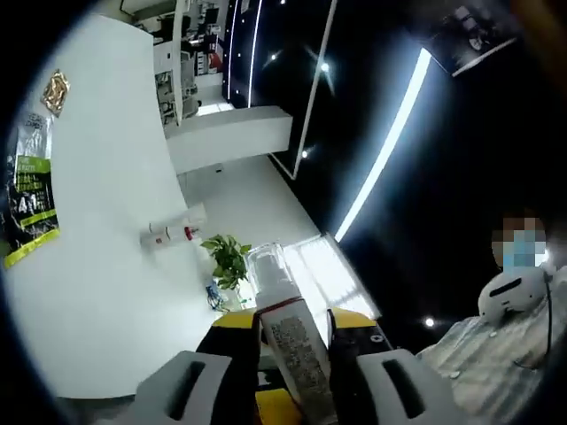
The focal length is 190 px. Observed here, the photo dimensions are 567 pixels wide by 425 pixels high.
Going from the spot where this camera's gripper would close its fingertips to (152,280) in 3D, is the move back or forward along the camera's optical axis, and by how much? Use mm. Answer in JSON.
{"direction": "forward", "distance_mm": 206}

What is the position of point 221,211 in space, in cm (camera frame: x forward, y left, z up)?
(295.1, 117.7, 20.1)

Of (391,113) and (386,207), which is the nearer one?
(391,113)

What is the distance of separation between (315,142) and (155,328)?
10.256ft

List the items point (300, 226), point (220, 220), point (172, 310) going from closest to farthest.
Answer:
point (172, 310)
point (220, 220)
point (300, 226)

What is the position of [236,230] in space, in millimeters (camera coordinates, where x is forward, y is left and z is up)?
(2831, 856, -115)

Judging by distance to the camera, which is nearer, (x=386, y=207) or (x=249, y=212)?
(x=386, y=207)

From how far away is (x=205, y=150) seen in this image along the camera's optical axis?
2560 mm

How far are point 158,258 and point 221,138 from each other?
104.31 inches

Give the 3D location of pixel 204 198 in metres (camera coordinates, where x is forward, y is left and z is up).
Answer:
(3.009, 1.537, 0.429)

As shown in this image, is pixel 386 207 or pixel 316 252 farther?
pixel 316 252

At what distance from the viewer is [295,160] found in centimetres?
335.7

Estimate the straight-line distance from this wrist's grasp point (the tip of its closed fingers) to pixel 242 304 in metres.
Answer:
1.403

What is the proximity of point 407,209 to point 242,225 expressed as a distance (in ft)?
7.839

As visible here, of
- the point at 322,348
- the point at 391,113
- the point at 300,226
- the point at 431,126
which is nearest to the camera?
the point at 322,348

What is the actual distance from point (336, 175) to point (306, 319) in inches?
113.85

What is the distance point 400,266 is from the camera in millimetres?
2285

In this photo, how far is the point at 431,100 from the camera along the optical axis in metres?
1.197

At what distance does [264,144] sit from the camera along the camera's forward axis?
300.0 centimetres

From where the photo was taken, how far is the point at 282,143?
3.148 metres

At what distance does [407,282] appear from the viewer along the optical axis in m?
2.217

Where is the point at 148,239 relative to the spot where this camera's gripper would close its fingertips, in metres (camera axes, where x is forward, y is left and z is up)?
(0.210, 0.325, 0.013)

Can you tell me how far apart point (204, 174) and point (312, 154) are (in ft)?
6.893

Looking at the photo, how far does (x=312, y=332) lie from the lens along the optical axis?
0.092 m

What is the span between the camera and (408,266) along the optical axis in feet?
7.047

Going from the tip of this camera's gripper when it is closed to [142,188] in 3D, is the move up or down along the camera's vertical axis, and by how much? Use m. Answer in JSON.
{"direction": "up", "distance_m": 0.150}

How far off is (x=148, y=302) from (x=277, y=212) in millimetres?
2950
